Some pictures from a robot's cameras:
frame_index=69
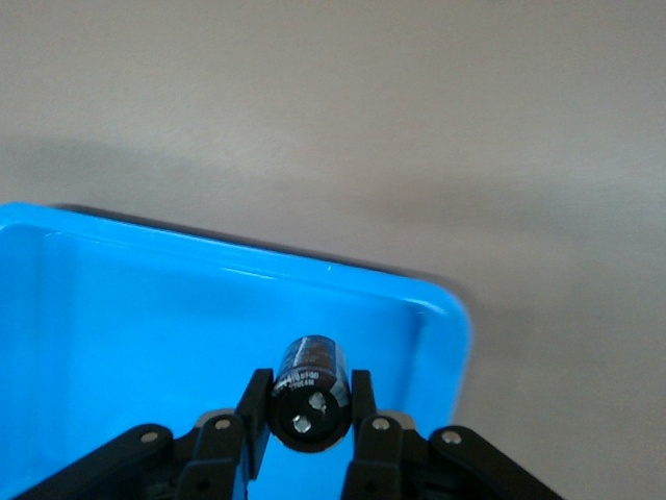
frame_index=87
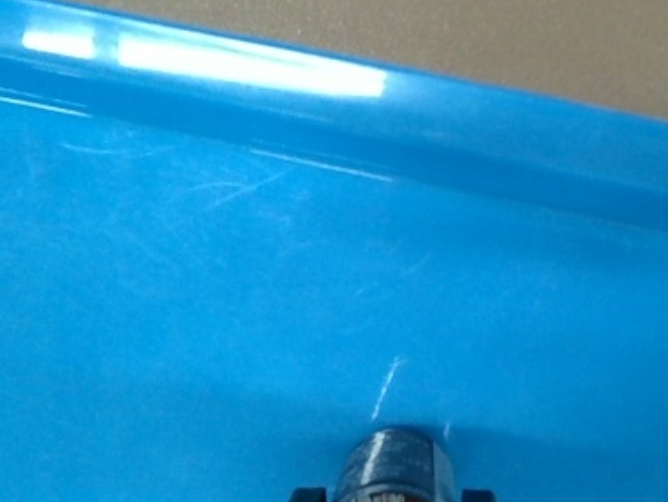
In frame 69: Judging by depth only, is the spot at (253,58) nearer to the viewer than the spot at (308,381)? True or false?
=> False
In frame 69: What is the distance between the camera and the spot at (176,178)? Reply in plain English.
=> The camera is separated from the spot at (176,178) by 27.8 cm.
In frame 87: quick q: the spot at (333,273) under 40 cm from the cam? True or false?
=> True
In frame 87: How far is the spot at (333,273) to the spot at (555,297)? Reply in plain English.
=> As the crow flies, the spot at (333,273) to the spot at (555,297) is 5.7 cm.
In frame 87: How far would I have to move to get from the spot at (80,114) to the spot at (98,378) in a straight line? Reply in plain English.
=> Measured point to point, the spot at (80,114) and the spot at (98,378) are 6.9 cm apart.
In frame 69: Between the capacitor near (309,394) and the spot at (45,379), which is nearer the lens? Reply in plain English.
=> The spot at (45,379) and the capacitor near (309,394) differ in depth, and the closer of them is the capacitor near (309,394).
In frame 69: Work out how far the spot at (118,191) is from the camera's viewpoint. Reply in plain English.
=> The camera is separated from the spot at (118,191) by 28.3 cm.
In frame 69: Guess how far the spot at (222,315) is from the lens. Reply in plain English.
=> Relative to the camera, the spot at (222,315) sits at a depth of 29.2 cm.
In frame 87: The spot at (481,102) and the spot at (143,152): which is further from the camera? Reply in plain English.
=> Looking at the spot at (481,102) and the spot at (143,152), the one further back is the spot at (143,152).
